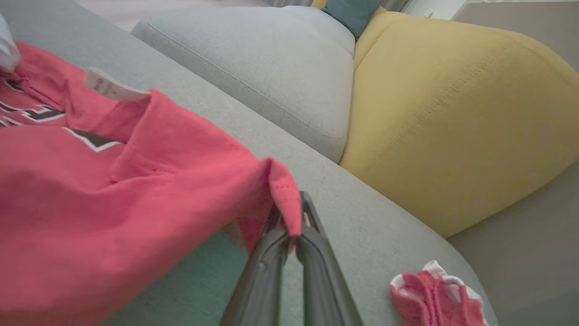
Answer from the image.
Depth of the point at column 522, row 233 minus depth of the point at column 140, row 205? No need to be exact.

296mm

Give me the depth of the point at column 280, row 37. No need to be exact.

689mm

Between the point at column 331, row 108 and the point at column 378, row 189, which is at greater depth?

The point at column 331, row 108

Is the point at column 278, row 17 more in the foreground than the point at column 526, row 93?

No

